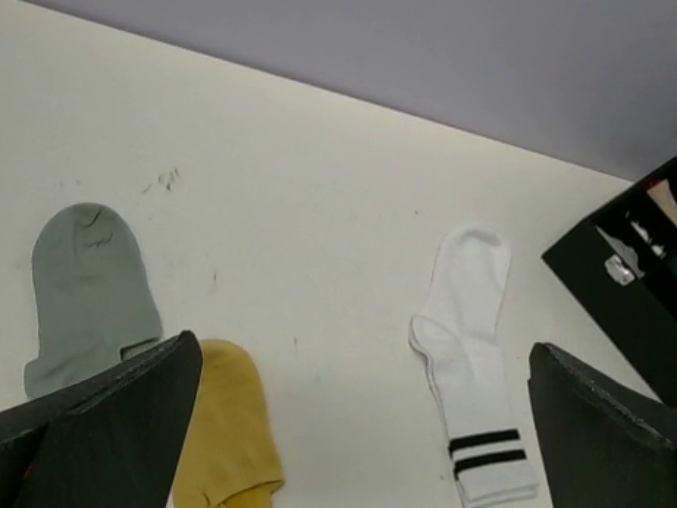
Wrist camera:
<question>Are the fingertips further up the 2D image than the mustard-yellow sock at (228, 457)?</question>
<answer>yes</answer>
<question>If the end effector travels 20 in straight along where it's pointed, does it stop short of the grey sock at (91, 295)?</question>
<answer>no</answer>
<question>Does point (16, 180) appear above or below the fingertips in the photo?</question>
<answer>above</answer>
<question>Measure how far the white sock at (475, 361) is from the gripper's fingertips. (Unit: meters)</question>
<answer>0.405 m</answer>
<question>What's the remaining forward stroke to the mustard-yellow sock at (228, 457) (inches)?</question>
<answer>3.2 in</answer>
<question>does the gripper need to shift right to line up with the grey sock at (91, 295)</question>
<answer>no</answer>
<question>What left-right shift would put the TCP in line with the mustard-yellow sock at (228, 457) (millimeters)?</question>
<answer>106 mm to the left</answer>
